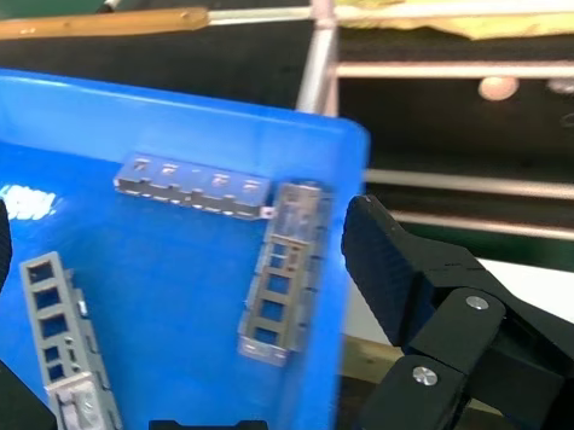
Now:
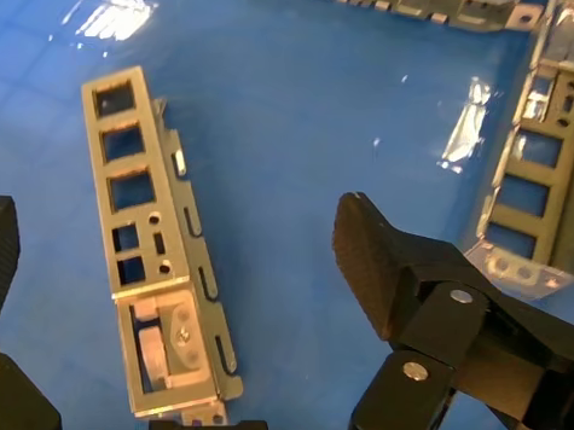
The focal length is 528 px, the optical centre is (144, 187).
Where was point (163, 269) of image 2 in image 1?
[75, 369]
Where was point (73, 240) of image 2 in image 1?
[16, 364]
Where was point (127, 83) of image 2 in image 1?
[48, 262]
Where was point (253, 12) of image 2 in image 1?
[123, 212]
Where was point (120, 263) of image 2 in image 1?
[49, 369]
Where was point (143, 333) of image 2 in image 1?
[64, 408]
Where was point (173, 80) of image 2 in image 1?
[76, 258]
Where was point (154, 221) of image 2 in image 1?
[68, 342]
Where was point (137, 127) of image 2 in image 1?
[55, 288]
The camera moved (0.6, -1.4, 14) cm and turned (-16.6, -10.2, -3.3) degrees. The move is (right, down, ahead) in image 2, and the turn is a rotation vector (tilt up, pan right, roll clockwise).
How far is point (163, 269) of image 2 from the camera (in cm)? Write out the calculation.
Same point in image 1: (75, 369)
Lens distortion: small
Without the rotation = (75, 369) rotated by (16.6, 10.2, 3.3) degrees = (166, 207)
Shift in y = 207 − 269 = -62 px
Pixels from centre = 207 − 187 = 20 px
Depth = (focal length × move down − pixels from centre × move ahead) ÷ shift = (528 × (-1.4) − 20 × 14) ÷ (-62) = (-739.2 − 280) ÷ (-62) = -1019.2 ÷ (-62) = 16.4 cm
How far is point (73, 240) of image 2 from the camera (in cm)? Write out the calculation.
Same point in image 1: (16, 364)
Lens distortion: small
Without the rotation = (16, 364) rotated by (16.6, 10.2, 3.3) degrees = (112, 198)
Shift in y = 198 − 240 = -42 px
Pixels from centre = 198 − 187 = 11 px
Depth = (focal length × move down − pixels from centre × move ahead) ÷ shift = (528 × (-1.4) − 11 × 14) ÷ (-42) = (-739.2 − 154) ÷ (-42) = -893.2 ÷ (-42) = 21.3 cm
